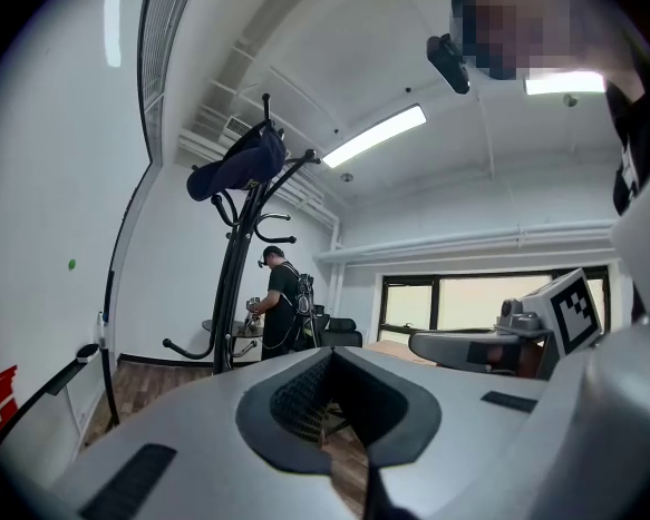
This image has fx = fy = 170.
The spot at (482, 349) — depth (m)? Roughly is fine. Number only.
0.1
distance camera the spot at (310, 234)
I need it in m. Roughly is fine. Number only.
3.2
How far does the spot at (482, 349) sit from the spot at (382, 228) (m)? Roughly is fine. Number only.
2.9
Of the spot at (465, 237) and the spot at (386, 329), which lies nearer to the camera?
spot at (465, 237)
